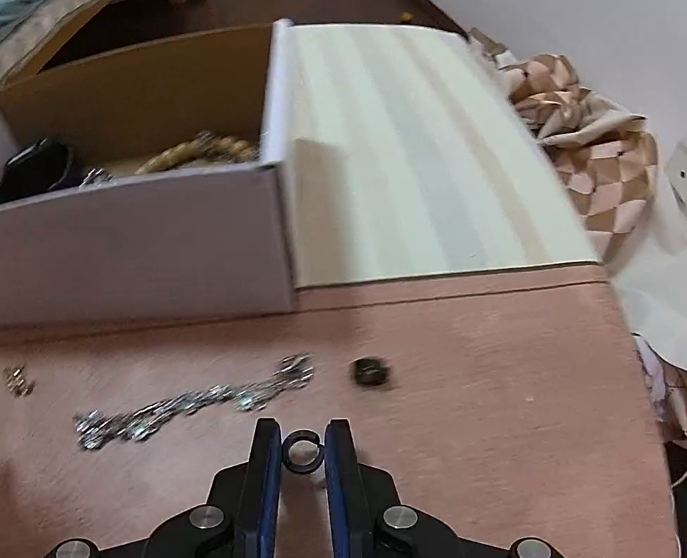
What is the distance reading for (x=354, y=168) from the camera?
220mm

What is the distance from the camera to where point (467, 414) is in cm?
14.2

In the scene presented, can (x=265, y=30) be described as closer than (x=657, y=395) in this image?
Yes

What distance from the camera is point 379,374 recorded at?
14.6 centimetres

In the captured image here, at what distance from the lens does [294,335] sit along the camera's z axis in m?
0.161

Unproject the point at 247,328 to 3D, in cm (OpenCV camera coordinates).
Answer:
(-3.7, 1.9, 16.2)

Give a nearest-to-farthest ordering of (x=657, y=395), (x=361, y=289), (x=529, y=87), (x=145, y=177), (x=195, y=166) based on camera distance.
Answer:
(x=145, y=177)
(x=361, y=289)
(x=195, y=166)
(x=657, y=395)
(x=529, y=87)

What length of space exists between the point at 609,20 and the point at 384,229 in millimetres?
819

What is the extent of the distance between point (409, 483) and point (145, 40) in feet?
6.315

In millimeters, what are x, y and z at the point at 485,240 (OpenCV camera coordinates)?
(65, -18, 192)

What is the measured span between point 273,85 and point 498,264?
11.7cm

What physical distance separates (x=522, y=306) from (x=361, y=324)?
2.69 inches

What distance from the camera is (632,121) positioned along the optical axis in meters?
0.539

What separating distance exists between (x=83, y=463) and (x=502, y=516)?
14.7cm

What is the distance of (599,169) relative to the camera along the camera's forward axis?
0.578 meters

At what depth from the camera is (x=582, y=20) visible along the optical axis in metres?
0.699

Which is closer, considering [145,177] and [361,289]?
[145,177]

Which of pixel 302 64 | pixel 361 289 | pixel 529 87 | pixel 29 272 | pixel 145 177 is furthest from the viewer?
pixel 529 87

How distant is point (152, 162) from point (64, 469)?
0.521 feet

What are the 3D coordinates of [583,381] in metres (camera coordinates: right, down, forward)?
(0.095, 0.038, 0.150)

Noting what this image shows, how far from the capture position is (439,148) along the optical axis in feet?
0.764

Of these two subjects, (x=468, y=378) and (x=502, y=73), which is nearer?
(x=468, y=378)

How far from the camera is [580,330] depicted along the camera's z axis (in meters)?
0.164
